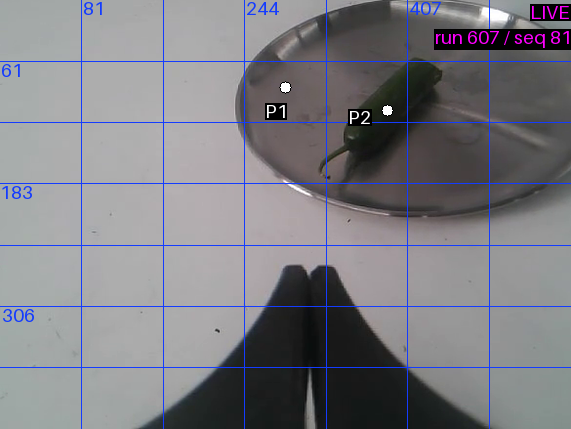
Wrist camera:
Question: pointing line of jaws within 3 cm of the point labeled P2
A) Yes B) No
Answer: B

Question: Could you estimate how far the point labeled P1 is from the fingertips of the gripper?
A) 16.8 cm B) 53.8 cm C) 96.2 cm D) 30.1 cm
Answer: D

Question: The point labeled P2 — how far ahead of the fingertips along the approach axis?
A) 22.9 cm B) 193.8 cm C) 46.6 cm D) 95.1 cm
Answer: A

